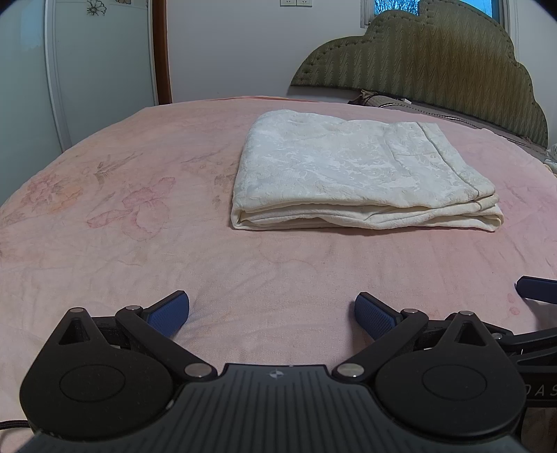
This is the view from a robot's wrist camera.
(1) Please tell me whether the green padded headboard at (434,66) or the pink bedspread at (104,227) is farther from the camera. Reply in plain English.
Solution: Of the green padded headboard at (434,66) and the pink bedspread at (104,227), the one with the larger depth is the green padded headboard.
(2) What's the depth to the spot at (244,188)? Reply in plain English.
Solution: The spot at (244,188) lies at roughly 0.189 meters from the camera.
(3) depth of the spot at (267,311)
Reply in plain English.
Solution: The camera is separated from the spot at (267,311) by 0.136 meters.
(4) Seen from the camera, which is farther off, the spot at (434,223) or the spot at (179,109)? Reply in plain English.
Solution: Depth comparison of the spot at (434,223) and the spot at (179,109): the farther is the spot at (179,109).
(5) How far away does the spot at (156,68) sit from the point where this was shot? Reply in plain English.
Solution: The spot at (156,68) has a depth from the camera of 1.129 meters.
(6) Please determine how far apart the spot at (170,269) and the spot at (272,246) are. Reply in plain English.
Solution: distance from the spot at (170,269) to the spot at (272,246) is roughly 0.069 meters
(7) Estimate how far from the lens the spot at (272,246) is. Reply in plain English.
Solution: The range from the camera to the spot at (272,246) is 0.175 meters.
